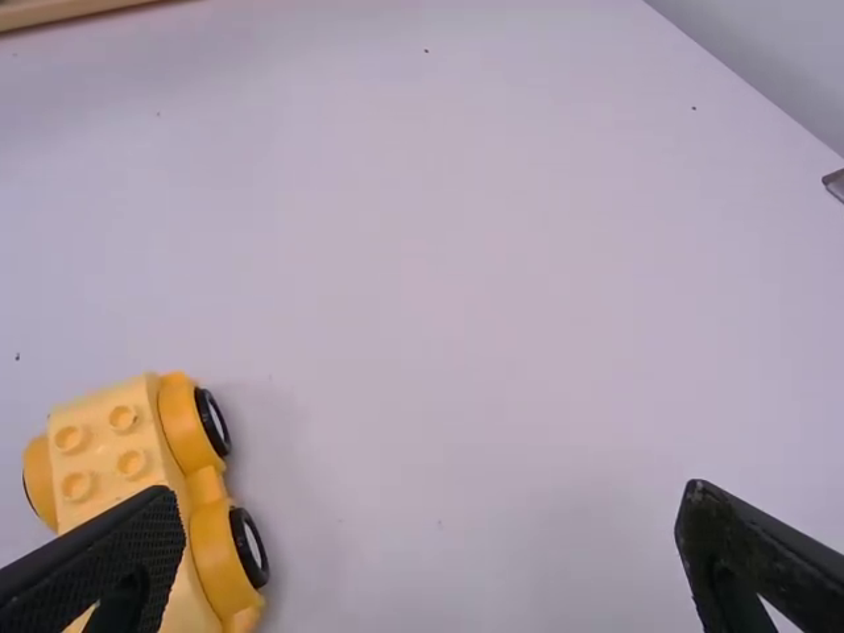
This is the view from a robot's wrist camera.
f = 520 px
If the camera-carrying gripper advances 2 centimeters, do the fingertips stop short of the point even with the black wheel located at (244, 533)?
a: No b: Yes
b
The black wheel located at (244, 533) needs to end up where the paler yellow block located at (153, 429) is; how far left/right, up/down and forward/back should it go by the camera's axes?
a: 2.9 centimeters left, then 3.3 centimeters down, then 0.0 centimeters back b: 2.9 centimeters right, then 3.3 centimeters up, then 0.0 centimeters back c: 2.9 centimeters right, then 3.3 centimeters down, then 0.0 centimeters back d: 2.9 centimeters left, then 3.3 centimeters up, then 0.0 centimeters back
d
